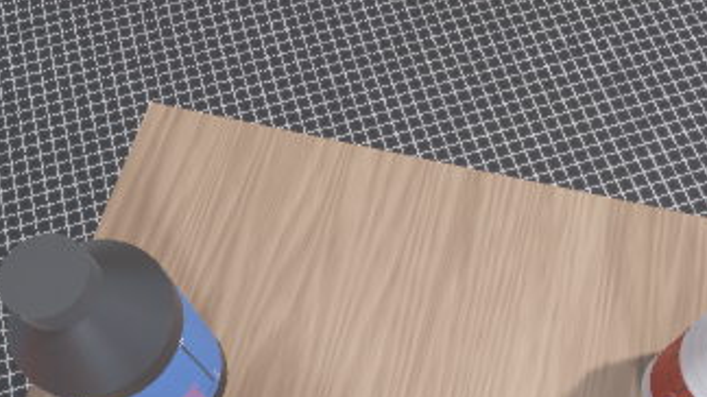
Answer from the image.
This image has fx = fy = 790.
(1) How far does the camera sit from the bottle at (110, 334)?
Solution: 0.277 m
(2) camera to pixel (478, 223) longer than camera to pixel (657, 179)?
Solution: No
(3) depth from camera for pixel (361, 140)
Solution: 1.418 m
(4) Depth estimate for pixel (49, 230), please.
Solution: 1.374 m
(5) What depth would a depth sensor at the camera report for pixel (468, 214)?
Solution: 0.416 m
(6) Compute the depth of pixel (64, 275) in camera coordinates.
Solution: 0.260 m
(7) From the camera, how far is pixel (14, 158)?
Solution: 1.442 m
